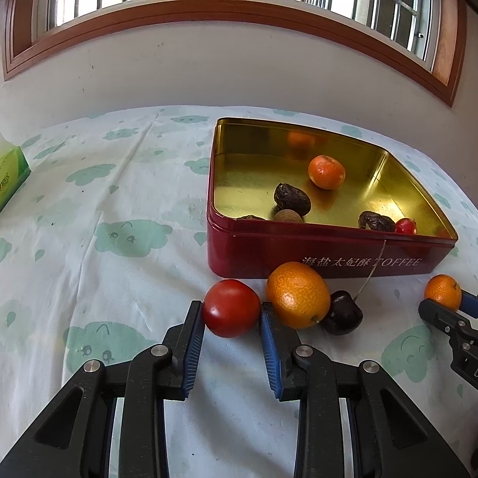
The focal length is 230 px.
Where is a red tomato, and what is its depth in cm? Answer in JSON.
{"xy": [230, 308], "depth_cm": 10.7}
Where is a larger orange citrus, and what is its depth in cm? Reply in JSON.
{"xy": [298, 294], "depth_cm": 11.5}
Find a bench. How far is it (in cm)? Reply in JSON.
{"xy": [82, 257], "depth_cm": 15.0}
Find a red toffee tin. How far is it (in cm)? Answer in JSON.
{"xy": [321, 253], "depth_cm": 13.3}
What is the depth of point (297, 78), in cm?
44.8
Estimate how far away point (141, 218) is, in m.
0.181
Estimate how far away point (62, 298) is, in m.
0.126
